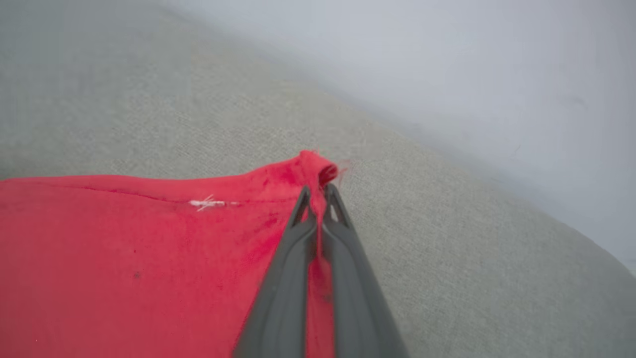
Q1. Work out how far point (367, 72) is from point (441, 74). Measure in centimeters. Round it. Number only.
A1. 12

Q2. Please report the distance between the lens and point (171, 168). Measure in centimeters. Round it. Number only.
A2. 23

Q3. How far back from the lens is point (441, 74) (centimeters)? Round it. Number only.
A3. 36

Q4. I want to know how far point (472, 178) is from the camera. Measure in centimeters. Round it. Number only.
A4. 30

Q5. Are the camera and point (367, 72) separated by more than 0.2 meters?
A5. yes

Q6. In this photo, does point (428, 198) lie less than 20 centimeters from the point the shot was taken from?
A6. no

